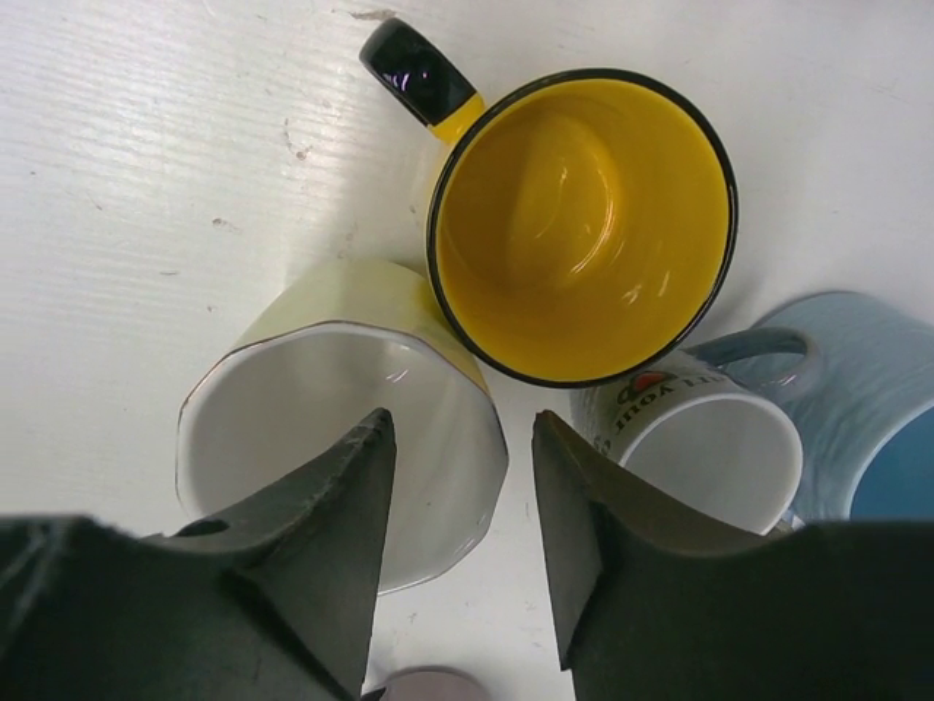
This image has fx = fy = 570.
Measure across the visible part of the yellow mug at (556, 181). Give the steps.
Actual size ≈ 7.9 cm
Edge pixels: (428, 222), (714, 133)
Size in the image = √((714 − 428)² + (222 − 133)²) = 300 px
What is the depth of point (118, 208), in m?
0.22
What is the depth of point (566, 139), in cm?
22.0
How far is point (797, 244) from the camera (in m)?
0.26
